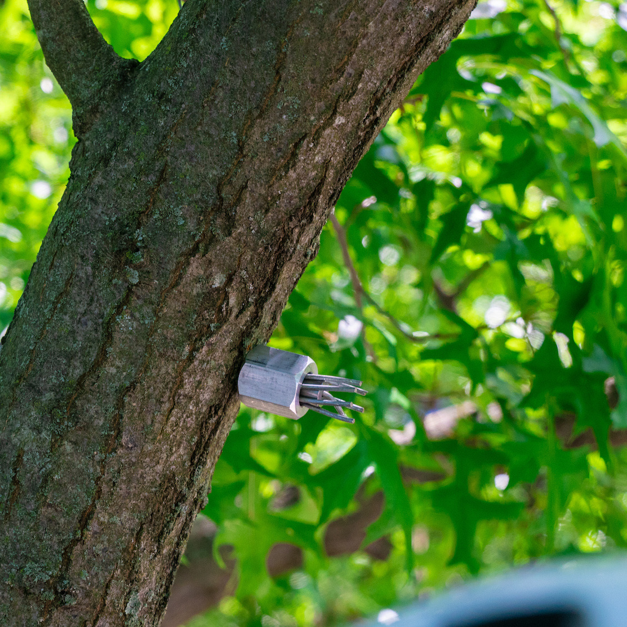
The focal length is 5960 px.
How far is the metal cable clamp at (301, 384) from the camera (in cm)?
297.4
